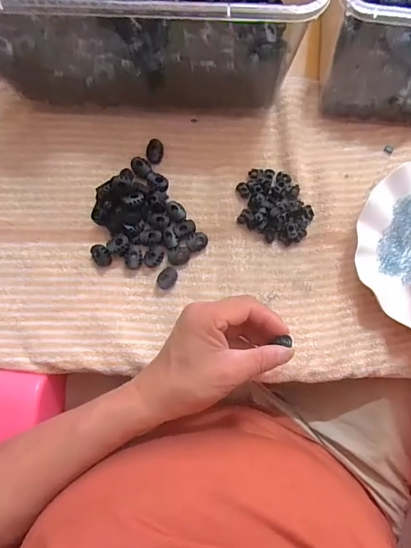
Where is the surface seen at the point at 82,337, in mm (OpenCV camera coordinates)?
(-118, 63, 383)

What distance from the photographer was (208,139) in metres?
0.435

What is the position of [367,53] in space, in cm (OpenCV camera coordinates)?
(15.4, -20.6, 38.9)

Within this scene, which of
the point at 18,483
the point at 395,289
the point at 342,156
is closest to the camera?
the point at 18,483

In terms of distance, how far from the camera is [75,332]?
0.384m

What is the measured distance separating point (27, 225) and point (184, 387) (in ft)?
0.795

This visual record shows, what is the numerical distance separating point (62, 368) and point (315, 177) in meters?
0.318

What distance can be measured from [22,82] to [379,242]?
1.218 ft

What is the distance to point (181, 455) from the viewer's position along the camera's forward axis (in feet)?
0.983

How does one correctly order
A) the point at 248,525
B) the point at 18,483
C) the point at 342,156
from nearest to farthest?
1. the point at 248,525
2. the point at 18,483
3. the point at 342,156

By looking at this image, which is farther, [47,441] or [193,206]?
[193,206]

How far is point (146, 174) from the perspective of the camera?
1.366 feet

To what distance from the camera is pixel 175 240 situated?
0.401 m

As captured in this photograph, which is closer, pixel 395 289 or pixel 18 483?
pixel 18 483

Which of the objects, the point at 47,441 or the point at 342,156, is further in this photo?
the point at 342,156

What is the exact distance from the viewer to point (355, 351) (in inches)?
14.55

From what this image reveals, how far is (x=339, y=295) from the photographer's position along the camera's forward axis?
1.262ft

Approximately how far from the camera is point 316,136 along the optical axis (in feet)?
1.400

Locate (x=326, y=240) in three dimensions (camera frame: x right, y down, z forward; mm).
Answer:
(124, -32, 399)

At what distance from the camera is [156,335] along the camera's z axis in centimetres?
38.0

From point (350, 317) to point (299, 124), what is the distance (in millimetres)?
209

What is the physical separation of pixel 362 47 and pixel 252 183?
15.9cm

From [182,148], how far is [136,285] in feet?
0.504
